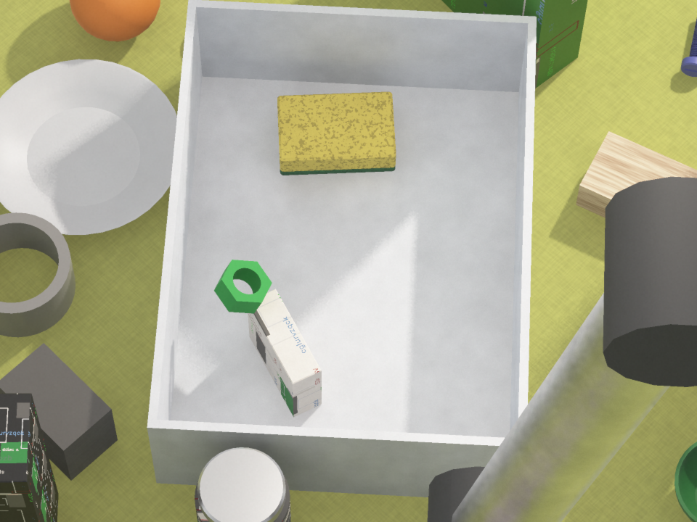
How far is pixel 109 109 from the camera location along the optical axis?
223.3 centimetres

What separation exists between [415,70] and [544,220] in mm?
178

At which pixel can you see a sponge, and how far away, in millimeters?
(336,133), 2192 millimeters

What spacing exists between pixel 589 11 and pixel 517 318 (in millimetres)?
362

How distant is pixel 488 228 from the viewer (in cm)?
218.5

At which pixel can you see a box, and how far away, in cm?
(285, 354), 205.1 cm

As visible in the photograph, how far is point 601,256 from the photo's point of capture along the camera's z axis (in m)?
2.177

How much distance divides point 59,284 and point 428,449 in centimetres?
35.7

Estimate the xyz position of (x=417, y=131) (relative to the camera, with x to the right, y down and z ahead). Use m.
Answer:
(0.062, -0.116, 2.228)

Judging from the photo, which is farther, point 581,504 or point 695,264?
point 581,504

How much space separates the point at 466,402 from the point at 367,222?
0.190 meters

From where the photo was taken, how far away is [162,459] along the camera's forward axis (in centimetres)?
203.0

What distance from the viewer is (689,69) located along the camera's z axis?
224.7cm

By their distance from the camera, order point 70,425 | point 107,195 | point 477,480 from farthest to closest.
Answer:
point 107,195
point 70,425
point 477,480

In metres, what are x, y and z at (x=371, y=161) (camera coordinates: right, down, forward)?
(0.020, -0.088, 2.190)

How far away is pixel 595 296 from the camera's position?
2.159 m

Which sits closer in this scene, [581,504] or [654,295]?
[654,295]

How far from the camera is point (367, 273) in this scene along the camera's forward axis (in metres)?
2.164

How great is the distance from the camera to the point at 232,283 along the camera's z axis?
2.050m
